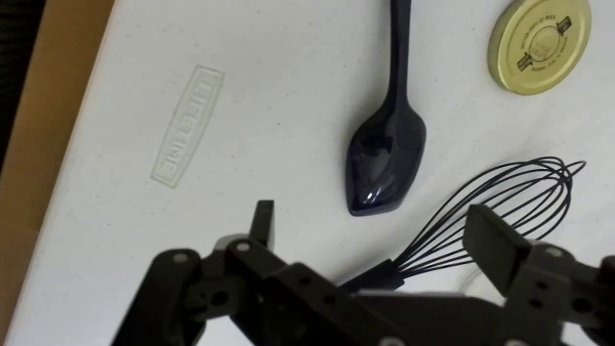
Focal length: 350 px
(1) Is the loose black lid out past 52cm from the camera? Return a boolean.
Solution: not in frame
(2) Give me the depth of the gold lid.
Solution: ~22.6cm
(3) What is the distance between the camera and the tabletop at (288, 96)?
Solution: ~21.1cm
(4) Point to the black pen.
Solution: no black pen in view
